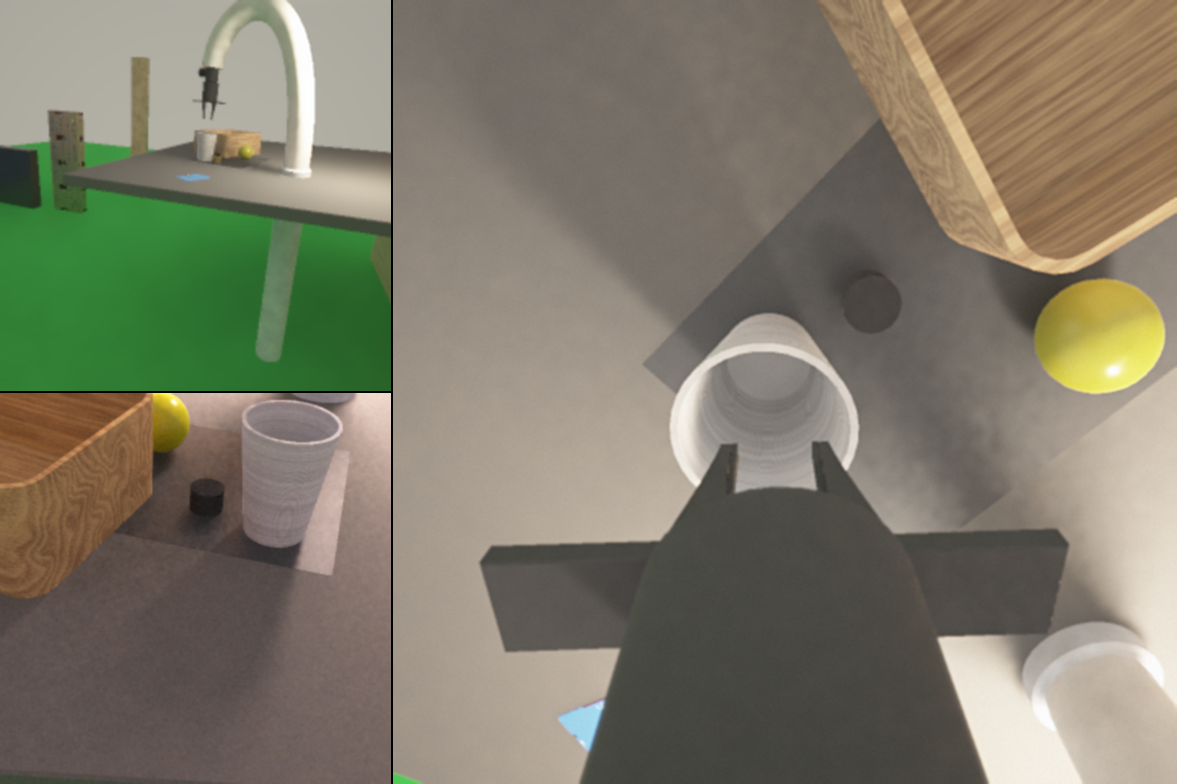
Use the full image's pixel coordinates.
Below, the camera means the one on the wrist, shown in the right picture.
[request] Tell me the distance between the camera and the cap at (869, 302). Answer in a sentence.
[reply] The z-distance from the camera to the cap at (869, 302) is 27.6 cm.
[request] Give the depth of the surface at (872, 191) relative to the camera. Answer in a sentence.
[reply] The image puts the surface at (872, 191) at a depth of 27.7 cm.
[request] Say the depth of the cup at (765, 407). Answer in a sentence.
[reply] Measured from the camera, the cup at (765, 407) is 30.6 cm away.
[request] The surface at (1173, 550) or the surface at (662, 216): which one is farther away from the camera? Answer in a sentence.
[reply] Of the surface at (1173, 550) and the surface at (662, 216), the one with the larger depth is the surface at (1173, 550).
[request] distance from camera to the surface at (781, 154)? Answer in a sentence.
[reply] The depth of the surface at (781, 154) is 27.0 cm.
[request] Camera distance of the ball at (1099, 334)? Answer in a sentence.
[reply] The distance between the camera and the ball at (1099, 334) comes out to 25.0 cm.
